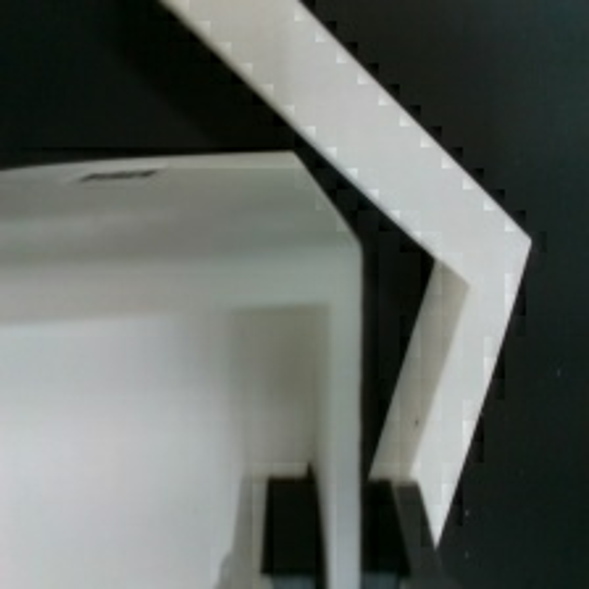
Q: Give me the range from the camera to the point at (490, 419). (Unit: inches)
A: About 8.2 in
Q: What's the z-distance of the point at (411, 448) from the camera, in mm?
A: About 174 mm
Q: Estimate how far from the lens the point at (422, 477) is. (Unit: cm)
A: About 17.2 cm
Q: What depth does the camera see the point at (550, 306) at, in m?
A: About 0.205 m
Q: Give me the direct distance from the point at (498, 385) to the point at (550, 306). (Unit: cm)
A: About 3.3 cm
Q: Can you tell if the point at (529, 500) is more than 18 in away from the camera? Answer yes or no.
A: No
